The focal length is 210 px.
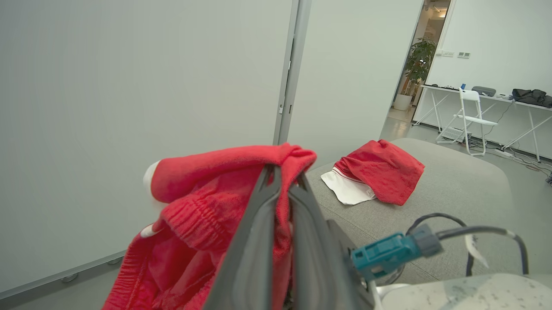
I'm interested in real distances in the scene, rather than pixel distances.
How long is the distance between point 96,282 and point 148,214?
0.230 m

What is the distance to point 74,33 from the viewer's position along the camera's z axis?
0.371 meters

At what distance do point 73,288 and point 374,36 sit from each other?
4.827ft

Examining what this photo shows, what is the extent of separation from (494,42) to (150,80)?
438.0 centimetres

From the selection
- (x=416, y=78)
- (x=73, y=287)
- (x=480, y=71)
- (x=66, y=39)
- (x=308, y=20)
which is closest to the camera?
(x=66, y=39)

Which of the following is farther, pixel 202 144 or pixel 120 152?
pixel 202 144

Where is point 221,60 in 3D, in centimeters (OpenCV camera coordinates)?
(-15.5, -24.3, 58.4)

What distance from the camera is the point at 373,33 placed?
1.011 m

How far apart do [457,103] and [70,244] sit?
4529mm

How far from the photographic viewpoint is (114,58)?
427 millimetres

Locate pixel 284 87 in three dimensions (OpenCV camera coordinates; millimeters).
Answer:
(31, -225, 786)

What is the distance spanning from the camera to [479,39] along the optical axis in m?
2.964

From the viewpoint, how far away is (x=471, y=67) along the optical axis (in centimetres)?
310.8

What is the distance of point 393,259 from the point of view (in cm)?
9.0

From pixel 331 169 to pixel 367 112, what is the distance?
815mm

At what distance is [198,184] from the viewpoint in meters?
0.111

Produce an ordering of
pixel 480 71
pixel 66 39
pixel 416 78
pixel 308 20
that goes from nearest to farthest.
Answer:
pixel 66 39, pixel 308 20, pixel 480 71, pixel 416 78

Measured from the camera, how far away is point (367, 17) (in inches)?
36.79

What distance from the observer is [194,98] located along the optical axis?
57.4 centimetres

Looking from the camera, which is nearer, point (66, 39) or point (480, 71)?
point (66, 39)

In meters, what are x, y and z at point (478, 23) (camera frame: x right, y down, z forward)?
(2.969, -1.842, 2.934)

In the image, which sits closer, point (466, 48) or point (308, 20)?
point (308, 20)

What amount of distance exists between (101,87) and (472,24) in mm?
4512
